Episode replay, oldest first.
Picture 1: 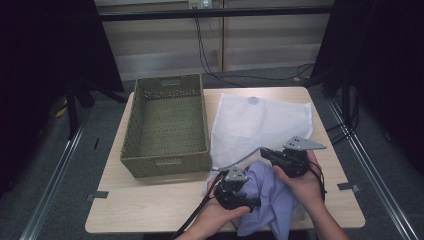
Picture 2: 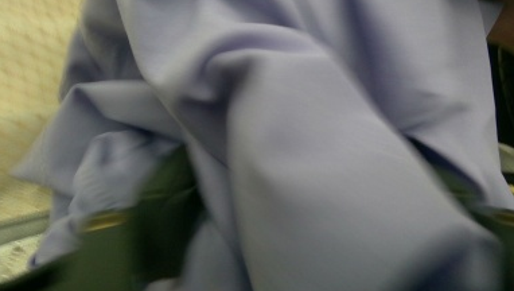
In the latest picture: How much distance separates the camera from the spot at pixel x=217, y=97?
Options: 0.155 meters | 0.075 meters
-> 0.075 meters
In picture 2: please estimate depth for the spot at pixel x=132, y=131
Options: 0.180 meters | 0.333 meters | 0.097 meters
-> 0.097 meters
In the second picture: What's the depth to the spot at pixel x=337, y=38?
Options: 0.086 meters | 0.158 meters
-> 0.086 meters
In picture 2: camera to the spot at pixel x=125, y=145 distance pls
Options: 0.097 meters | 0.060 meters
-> 0.097 meters
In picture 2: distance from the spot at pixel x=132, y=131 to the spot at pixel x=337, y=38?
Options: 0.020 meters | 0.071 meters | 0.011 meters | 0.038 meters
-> 0.071 meters
